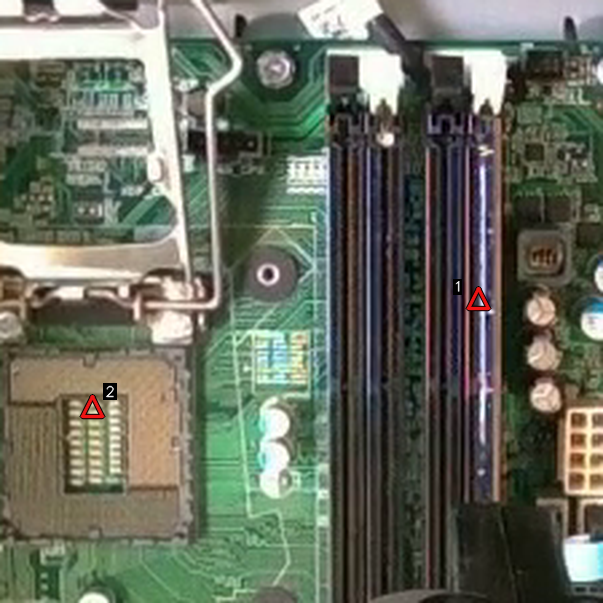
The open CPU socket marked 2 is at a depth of 22.6 centimetres.
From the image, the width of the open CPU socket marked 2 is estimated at 4.0 centimetres.
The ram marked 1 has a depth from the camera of 21.6 centimetres.
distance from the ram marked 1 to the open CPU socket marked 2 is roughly 8.6 centimetres
